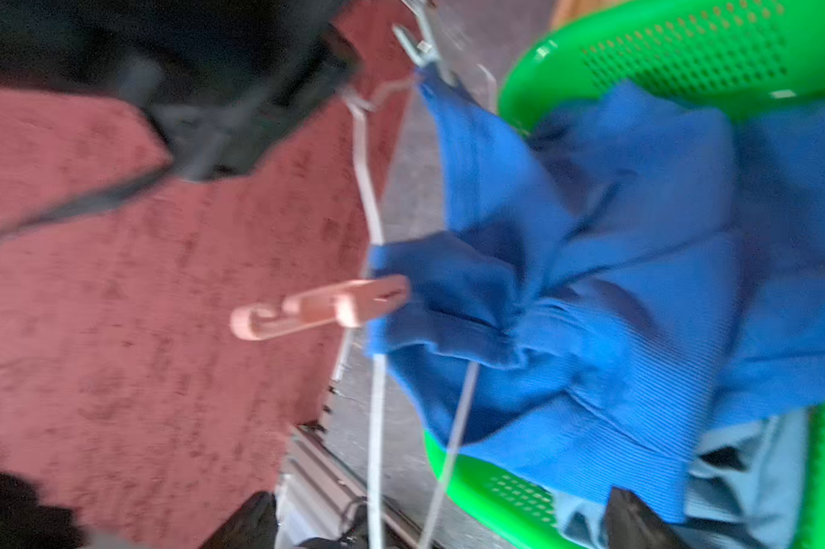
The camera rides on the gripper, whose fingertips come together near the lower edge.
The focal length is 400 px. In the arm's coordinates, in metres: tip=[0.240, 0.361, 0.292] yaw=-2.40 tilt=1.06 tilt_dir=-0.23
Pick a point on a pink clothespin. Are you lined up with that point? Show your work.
Pink clothespin: pixel (353, 302)
Going straight down, the gripper lands at: (656, 481)
Gap right in the picture ≈ -0.059 m
Gap up in the picture ≈ 0.065 m
Picture right, in the arm's axes = (cos(yaw), sin(yaw)) = (cos(-2.40), sin(-2.40)) = (-0.737, -0.675)
Picture up, in the arm's axes = (-sin(yaw), cos(yaw)) = (0.675, -0.737)
Move = gap right × picture right + gap up × picture up = -0.059 × (-0.737, -0.675) + 0.065 × (0.675, -0.737) = (0.087, -0.008) m
New position = tip + move = (0.240, 0.361) + (0.087, -0.008) = (0.327, 0.353) m
Length of the move = √(0.087² + (-0.008)²) = 0.087 m
Lined up (within 0.02 m)? 0.087 ≥ 0.02, so no
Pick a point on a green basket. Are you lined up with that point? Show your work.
Green basket: pixel (774, 30)
Going straight down, the gripper lands at: (656, 481)
Gap right in the picture ≈ 0.091 m
Gap up in the picture ≈ 0.261 m
Picture right, in the arm's axes = (cos(yaw), sin(yaw)) = (cos(-2.40), sin(-2.40)) = (-0.737, -0.675)
Picture up, in the arm's axes = (-sin(yaw), cos(yaw)) = (0.675, -0.737)
Move = gap right × picture right + gap up × picture up = 0.091 × (-0.737, -0.675) + 0.261 × (0.675, -0.737) = (0.109, -0.254) m
New position = tip + move = (0.240, 0.361) + (0.109, -0.254) = (0.349, 0.107) m
Length of the move = √(0.109² + (-0.254)²) = 0.276 m
Lined up (within 0.02 m)? 0.276 ≥ 0.02, so no
